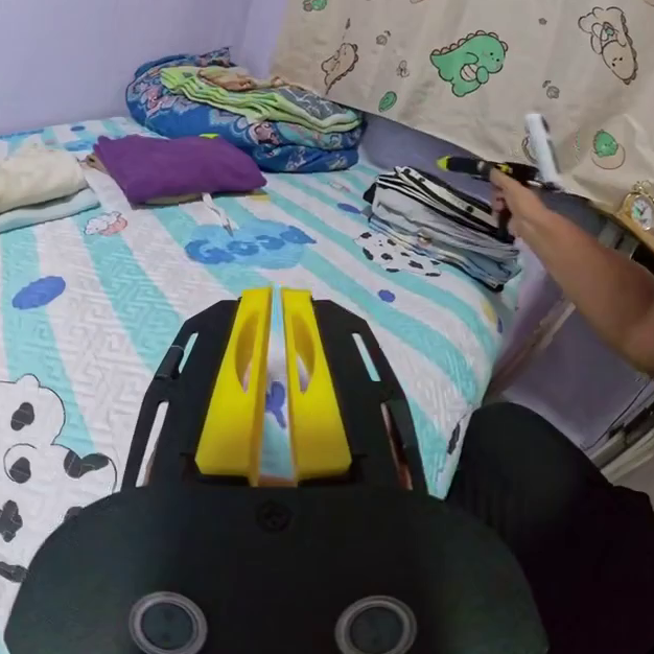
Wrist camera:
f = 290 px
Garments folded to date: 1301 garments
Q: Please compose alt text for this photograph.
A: A black and yellow gripper faces a bed bearing stacks of folded textiles while a person's arm reaches in from the right.
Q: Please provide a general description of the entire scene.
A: A black gripper with yellow jaws is held over a bed with a patterned cover, on which several piles of folded fabric have been placed. A person's arm extends from the right, with the hand holding a black and yellow object. Behind the bed are a pale purple wall and a beige curtain printed with cartoon dinosaurs.
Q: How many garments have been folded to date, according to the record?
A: 1301 garments
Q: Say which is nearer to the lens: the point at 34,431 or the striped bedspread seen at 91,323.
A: The point at 34,431 is nearer.
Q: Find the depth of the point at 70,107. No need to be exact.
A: I'd estimate 79cm.
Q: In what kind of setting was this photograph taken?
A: The photograph was taken indoors, in what appears to be a bedroom.
